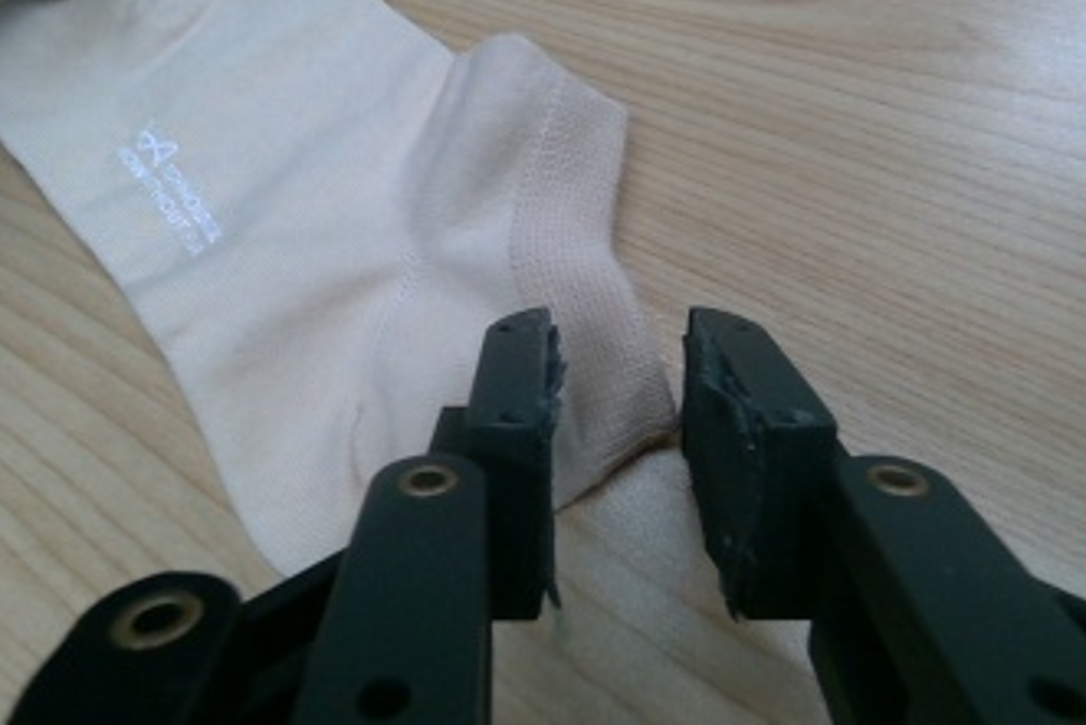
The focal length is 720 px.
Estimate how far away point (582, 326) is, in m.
0.098
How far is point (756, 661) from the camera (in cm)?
9.6
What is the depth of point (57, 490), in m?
0.120
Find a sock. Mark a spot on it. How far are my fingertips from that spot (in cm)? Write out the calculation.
Where the fingertips would meet: pixel (619, 372), depth ≈ 11.2 cm
Sock: pixel (329, 185), depth ≈ 14.3 cm
Ahead = object depth - fingertip depth = 14.3 - 11.2 = 3.1 cm
Right of the fingertips ≈ -5.6 cm
Down from the fingertips ≈ -3.6 cm
Straight-line distance = √(ahead² + right² + down²) = √(3.1² + (-5.6)² + (-3.6)²) = 7.3 cm
